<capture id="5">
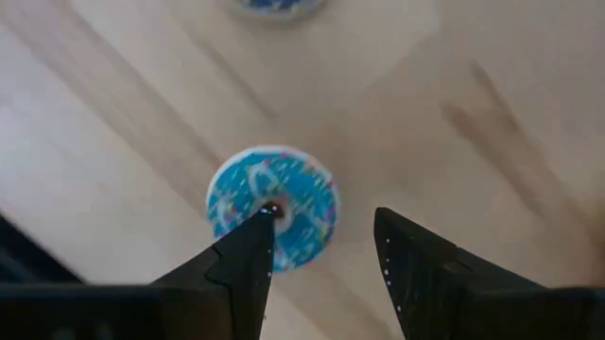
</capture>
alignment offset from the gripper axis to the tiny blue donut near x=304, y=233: left 1 cm; down 0 cm
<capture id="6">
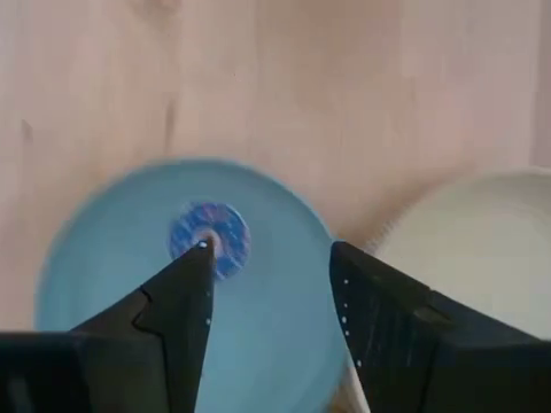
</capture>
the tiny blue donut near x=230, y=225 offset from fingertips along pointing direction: 11 cm
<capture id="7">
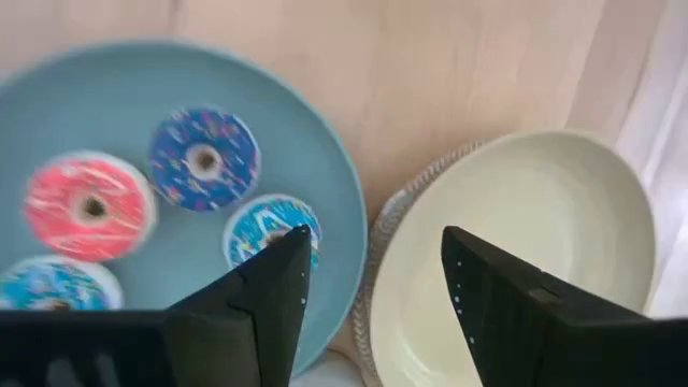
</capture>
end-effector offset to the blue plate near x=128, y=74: left 10 cm; up 5 cm; forward 6 cm
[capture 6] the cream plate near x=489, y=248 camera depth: 24 cm
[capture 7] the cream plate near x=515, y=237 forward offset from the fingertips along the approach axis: 11 cm
